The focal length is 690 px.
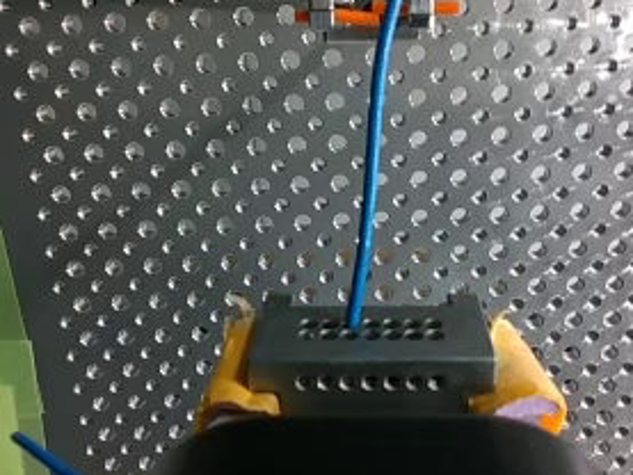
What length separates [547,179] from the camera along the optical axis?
0.34 metres

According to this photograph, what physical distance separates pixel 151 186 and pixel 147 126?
0.03m

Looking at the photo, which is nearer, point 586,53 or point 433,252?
point 586,53

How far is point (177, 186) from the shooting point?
353mm

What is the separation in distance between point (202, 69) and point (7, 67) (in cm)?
9.1

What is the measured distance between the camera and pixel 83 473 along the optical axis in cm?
40.6

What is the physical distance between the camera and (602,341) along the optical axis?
0.36 m

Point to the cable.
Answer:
[371,186]

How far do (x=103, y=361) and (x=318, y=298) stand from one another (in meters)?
0.12

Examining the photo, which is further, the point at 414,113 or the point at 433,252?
the point at 433,252

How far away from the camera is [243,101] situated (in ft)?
1.10

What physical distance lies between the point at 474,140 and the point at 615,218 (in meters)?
0.08

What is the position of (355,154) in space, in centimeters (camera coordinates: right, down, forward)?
(1.9, -4.1, 33.9)

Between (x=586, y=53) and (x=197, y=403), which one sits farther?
(x=197, y=403)

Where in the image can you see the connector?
(371, 352)

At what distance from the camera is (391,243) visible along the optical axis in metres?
0.35

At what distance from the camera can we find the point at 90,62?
0.33m

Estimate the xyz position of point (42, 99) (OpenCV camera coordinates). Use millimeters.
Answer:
(-131, -66, 341)

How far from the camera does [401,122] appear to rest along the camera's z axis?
0.34 m
